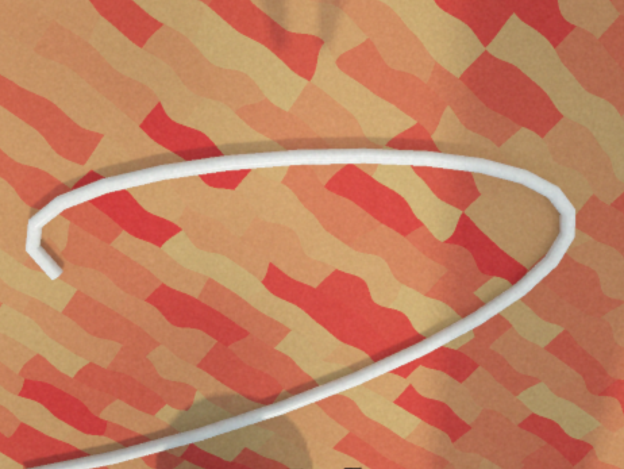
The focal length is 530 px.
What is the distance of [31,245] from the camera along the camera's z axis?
0.175 m

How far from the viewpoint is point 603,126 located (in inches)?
6.99

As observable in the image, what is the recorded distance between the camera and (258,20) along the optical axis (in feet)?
0.509

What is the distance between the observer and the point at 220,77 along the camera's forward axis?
16.1cm

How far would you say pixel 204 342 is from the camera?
20.2 centimetres

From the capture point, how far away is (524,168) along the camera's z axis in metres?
0.182

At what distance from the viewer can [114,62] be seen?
0.157 meters

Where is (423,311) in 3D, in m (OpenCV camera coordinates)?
(0.042, 0.029, 0.203)

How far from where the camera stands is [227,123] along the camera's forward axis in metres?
0.168

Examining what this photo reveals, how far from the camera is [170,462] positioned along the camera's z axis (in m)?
0.227
